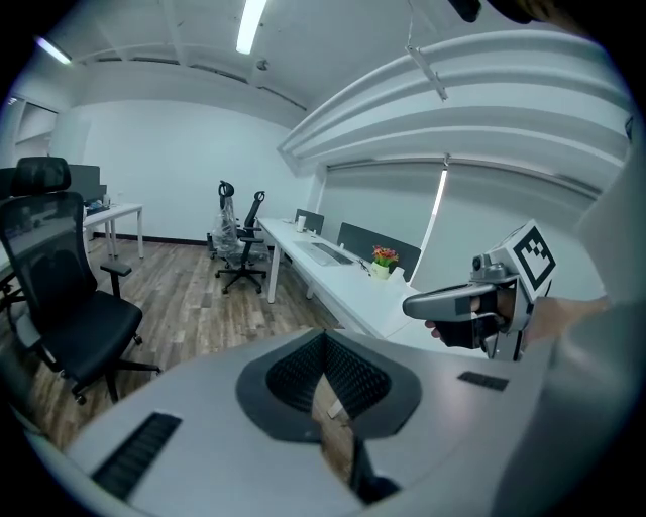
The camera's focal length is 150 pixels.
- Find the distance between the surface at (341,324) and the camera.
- Approximately 1534 millimetres.
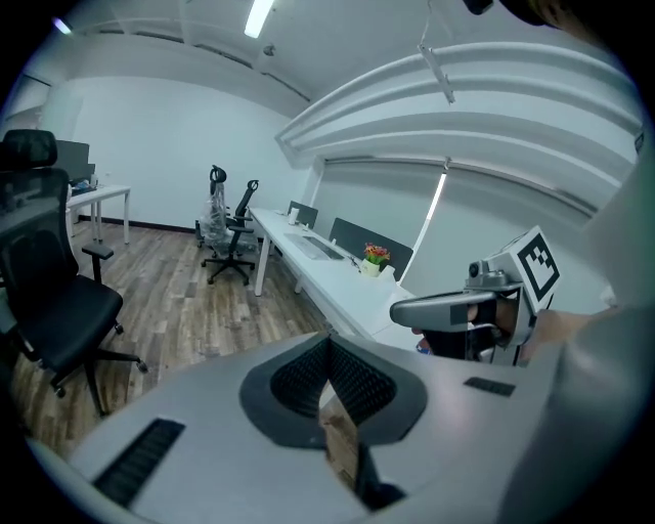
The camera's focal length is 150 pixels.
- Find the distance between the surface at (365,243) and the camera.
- Approximately 1157 millimetres.
